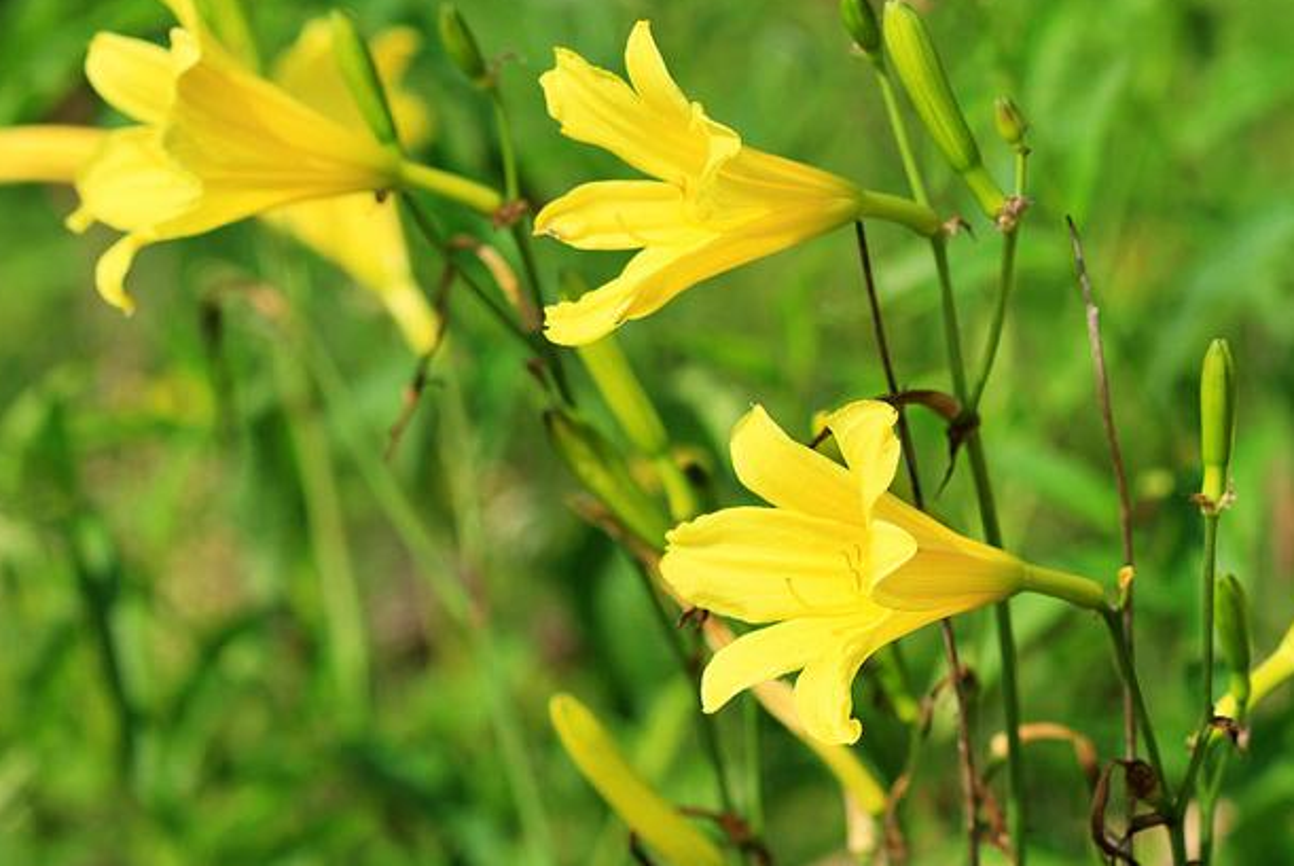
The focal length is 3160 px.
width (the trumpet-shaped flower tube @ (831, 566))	0.07 m
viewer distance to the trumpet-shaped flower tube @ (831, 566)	0.69 m
